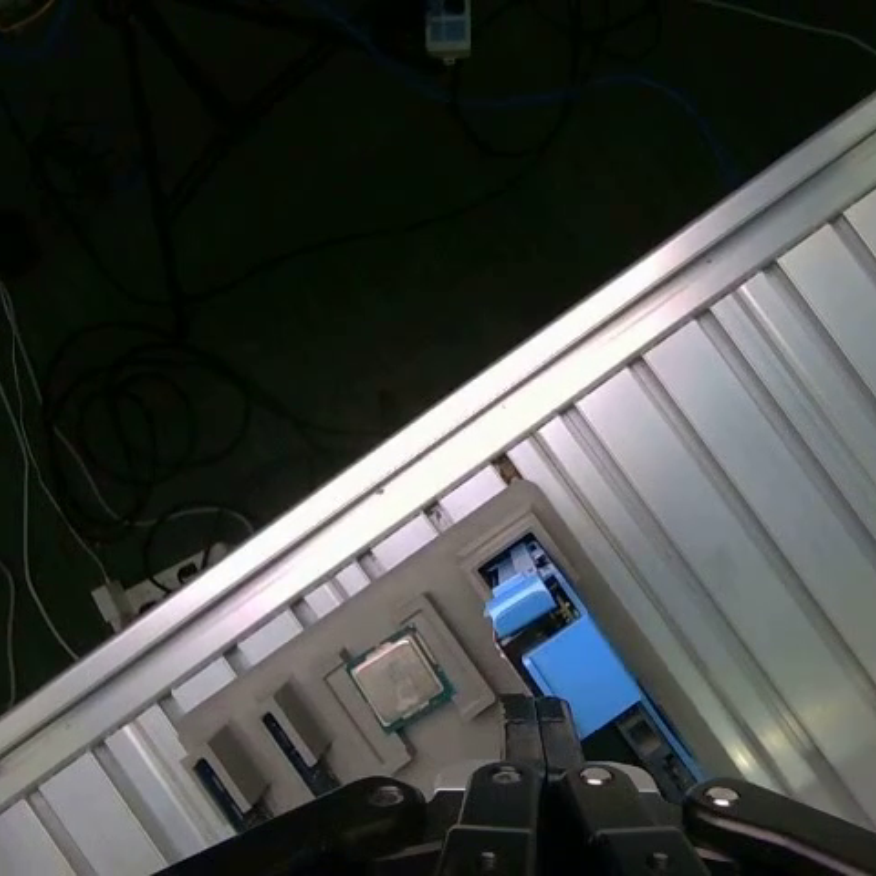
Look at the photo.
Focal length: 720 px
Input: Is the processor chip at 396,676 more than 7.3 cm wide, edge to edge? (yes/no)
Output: no
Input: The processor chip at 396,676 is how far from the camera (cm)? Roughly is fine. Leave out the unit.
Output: 32
